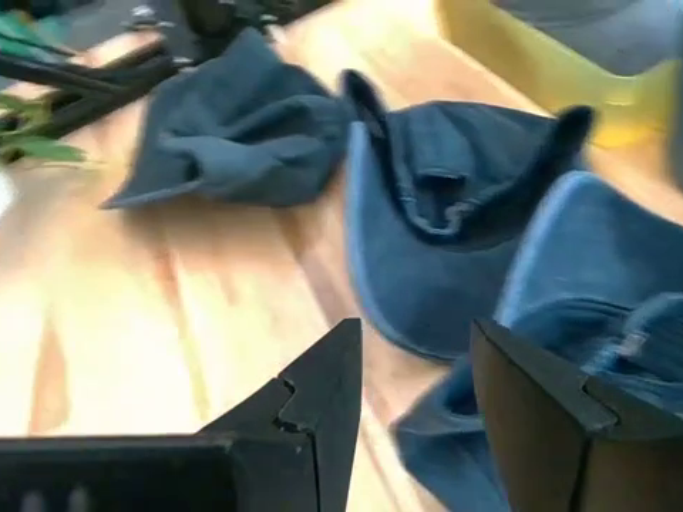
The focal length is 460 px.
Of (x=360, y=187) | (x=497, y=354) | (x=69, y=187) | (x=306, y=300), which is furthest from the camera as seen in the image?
(x=69, y=187)

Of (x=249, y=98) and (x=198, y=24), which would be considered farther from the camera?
(x=198, y=24)

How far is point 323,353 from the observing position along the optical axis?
0.278ft

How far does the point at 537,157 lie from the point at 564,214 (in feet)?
0.247

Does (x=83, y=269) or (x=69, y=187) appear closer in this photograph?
(x=83, y=269)

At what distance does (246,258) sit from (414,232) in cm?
14.1

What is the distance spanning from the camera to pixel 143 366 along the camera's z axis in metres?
0.336

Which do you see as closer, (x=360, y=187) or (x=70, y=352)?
(x=360, y=187)

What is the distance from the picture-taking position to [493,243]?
0.294 m

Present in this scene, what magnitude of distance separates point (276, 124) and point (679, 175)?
315 millimetres

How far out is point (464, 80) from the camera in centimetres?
41.3

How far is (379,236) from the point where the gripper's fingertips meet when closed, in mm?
170

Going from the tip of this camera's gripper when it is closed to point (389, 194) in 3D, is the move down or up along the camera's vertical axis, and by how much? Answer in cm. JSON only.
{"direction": "up", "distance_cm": 5.8}

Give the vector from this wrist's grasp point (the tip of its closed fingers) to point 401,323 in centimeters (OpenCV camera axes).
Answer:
(1.6, 2.0, 15.8)

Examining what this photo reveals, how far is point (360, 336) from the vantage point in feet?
0.329

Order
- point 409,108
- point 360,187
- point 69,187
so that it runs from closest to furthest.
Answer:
point 360,187 < point 409,108 < point 69,187

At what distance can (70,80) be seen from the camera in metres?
0.518

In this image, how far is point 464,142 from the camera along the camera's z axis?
0.340 meters

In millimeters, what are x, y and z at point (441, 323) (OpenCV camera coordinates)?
(61, 41, 273)

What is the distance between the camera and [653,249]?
0.250 meters

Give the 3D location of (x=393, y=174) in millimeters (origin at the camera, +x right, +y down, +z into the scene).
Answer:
(33, -52, 290)

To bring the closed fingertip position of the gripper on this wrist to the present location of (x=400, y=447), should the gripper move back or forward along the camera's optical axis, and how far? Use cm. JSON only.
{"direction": "forward", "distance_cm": 10.5}

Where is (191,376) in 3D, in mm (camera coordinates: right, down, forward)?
(-100, 81, 319)

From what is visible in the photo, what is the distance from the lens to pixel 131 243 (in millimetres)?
413

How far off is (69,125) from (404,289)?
0.461 m

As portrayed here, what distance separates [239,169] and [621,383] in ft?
0.903

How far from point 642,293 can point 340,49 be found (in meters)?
0.393
